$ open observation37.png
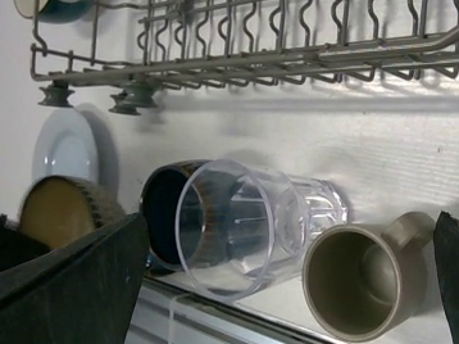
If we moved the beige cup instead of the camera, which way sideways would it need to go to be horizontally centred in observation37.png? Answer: left
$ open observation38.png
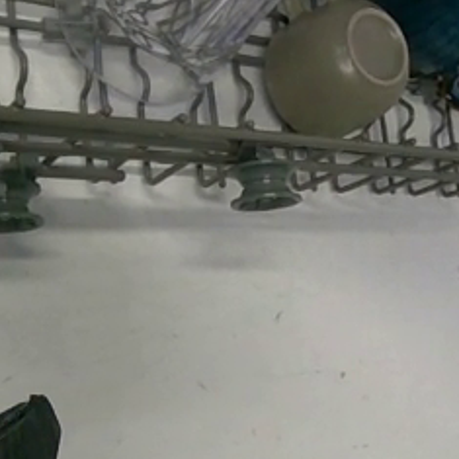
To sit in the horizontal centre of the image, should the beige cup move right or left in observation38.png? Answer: left
